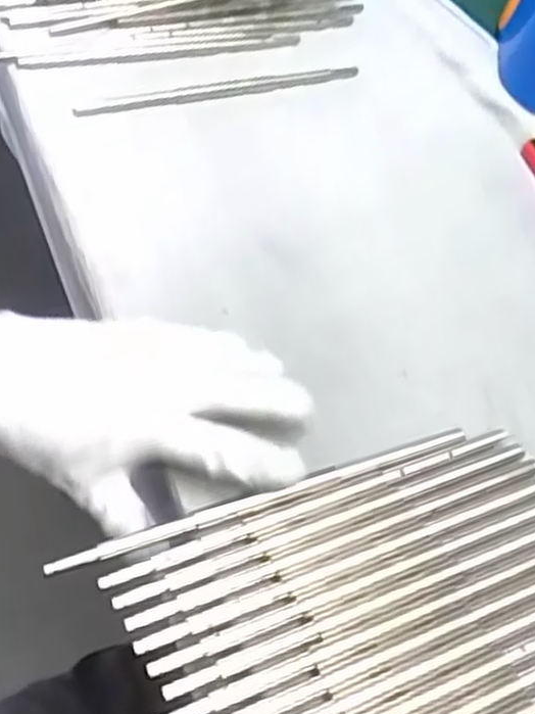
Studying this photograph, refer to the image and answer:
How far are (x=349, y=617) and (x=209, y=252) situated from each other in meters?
0.225

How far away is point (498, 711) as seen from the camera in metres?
0.339

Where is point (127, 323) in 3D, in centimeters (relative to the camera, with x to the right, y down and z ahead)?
(-7.2, -1.7, 39.9)

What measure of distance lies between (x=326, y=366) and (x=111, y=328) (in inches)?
4.77

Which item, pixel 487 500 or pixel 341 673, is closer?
pixel 341 673

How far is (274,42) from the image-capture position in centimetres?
60.1

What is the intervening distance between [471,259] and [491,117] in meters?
0.149

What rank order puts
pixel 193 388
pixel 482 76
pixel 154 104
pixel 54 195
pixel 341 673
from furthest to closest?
pixel 482 76 > pixel 154 104 > pixel 54 195 > pixel 193 388 > pixel 341 673

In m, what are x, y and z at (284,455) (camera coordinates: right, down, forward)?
(0.006, 0.046, 0.383)

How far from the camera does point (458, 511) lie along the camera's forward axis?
39.1cm

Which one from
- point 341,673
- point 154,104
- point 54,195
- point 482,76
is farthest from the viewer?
point 482,76

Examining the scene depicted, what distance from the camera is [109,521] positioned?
374 mm

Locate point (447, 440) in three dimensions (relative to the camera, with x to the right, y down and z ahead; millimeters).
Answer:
(88, 41, 414)

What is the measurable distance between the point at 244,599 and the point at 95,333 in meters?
0.143

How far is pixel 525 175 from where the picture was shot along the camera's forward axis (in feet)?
1.792

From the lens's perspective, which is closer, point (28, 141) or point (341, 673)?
point (341, 673)

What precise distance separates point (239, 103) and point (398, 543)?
1.090 ft

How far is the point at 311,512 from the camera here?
376mm

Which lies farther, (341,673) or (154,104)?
(154,104)

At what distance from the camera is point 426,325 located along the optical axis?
18.22 inches

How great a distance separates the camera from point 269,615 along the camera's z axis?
1.135ft

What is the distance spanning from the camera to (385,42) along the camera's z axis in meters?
0.623

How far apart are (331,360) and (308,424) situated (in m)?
0.051
